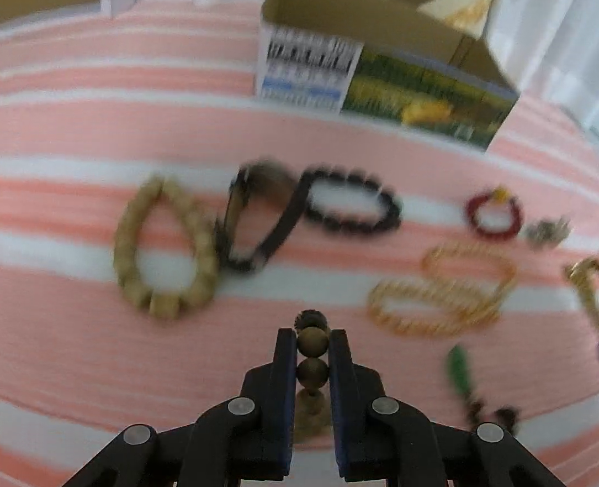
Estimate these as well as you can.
**Question:** From the viewpoint of this shot, is the green pendant at <459, 371> under 290 mm away?
**Answer:** Yep

**Question:** From the viewpoint of this shot, is the surface at <496, 99> under 700 mm away?
**Answer:** Yep

**Question:** From the viewpoint of this shot, is the surface at <452, 92> under 500 mm away?
**Answer:** Yep

**Question:** From the viewpoint of this shot, is the surface at <90, 133> under 100 mm away?
**Answer:** Nope

**Question:** From the viewpoint of this shot, is the surface at <230, 38> under 200 mm away?
**Answer:** Nope

**Question:** From the viewpoint of this shot, is the surface at <223, 399> under 60 mm away?
**Answer:** Nope

